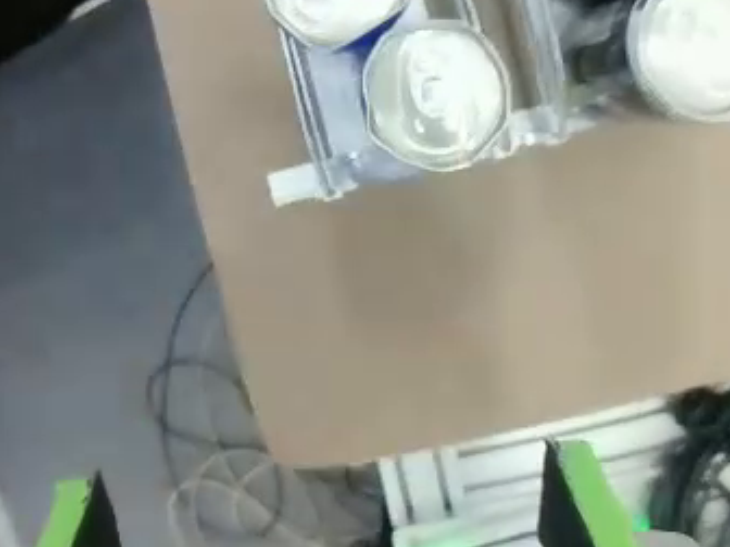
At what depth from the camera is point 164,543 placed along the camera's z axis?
148.6cm

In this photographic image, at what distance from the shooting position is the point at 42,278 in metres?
1.397

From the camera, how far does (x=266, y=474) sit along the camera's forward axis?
1436mm

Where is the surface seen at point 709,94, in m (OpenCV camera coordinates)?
(0.121, -0.061, 0.252)

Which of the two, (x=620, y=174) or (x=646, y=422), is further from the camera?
(x=646, y=422)

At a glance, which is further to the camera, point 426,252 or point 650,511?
point 650,511

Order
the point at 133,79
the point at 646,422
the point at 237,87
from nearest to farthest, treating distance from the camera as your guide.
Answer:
the point at 237,87 < the point at 646,422 < the point at 133,79

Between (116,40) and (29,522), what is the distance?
100.3 centimetres

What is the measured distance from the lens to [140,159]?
134.9 cm

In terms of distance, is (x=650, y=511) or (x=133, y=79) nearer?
(x=650, y=511)

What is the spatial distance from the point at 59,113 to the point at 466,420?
115.7 centimetres

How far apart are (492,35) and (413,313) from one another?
15.3cm

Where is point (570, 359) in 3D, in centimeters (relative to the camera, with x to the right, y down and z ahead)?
(11.4, 4.7, 42.3)

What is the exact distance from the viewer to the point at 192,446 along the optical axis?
1.439 meters

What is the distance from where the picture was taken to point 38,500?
148.8 cm

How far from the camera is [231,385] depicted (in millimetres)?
1414

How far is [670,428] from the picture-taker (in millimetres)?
565

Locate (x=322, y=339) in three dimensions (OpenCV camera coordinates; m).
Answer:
(-0.023, 0.036, 0.427)

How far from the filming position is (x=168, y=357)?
1412 millimetres

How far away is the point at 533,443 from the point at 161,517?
1106mm

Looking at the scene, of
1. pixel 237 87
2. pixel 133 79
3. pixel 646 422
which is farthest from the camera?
pixel 133 79

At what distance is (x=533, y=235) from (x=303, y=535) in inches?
46.81

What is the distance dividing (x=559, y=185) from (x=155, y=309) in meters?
1.109
